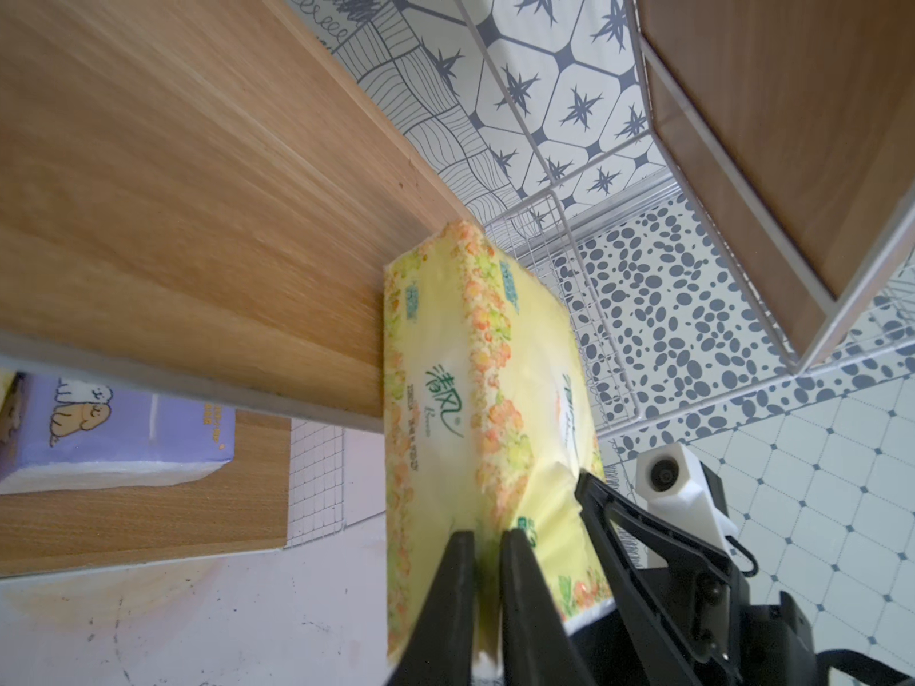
### To blur out the part of the purple box at <77, 434> for privacy, which half of the image can stay sharp, left or right?
A) left
B) right
B

### Panning which way, right or left, would carry the purple box at <77, 434> out of view before it ever reaches the centre?
A) right
B) left
A

